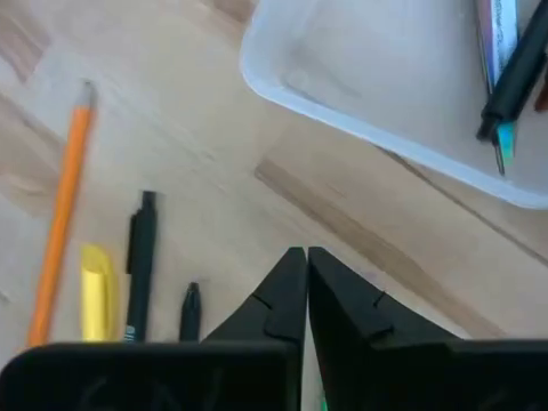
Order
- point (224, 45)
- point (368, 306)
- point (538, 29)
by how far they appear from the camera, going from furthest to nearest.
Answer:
1. point (224, 45)
2. point (538, 29)
3. point (368, 306)

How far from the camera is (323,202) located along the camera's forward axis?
174mm

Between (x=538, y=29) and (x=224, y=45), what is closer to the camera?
(x=538, y=29)

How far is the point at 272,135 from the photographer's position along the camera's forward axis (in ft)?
0.58

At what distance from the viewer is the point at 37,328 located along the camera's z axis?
0.19 meters

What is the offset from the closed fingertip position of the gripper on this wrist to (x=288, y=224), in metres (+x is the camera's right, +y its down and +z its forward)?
(-0.004, -0.009, 0.067)

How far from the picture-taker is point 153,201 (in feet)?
0.60

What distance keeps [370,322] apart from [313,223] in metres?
0.11

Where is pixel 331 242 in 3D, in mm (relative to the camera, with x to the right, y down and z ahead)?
(27, 17, 174)

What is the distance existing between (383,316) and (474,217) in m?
0.12

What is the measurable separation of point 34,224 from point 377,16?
0.20 metres

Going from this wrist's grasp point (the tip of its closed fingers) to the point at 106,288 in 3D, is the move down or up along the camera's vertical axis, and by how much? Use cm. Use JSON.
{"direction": "down", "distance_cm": 2.2}

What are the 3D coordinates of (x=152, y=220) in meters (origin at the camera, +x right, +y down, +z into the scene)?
(-0.059, 0.007, 0.180)

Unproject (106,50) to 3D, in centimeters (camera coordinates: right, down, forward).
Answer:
(-8.5, -7.9, 18.9)

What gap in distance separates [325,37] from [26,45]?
0.16 metres

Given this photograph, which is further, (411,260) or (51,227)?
(51,227)

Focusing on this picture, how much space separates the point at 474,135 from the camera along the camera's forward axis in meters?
0.16

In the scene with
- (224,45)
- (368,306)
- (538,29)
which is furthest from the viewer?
(224,45)

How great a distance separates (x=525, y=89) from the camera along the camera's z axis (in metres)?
0.15

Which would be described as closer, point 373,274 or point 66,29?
point 373,274

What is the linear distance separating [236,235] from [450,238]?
9.8 centimetres

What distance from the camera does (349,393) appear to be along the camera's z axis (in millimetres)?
70

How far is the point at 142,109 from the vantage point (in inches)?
7.35

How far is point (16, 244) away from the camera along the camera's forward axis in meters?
0.20

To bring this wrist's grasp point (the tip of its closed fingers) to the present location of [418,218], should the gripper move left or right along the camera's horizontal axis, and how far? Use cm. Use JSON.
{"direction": "right", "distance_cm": 5.4}

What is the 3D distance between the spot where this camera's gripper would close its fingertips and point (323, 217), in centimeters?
6.7

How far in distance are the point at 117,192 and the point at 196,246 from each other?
5.0 cm
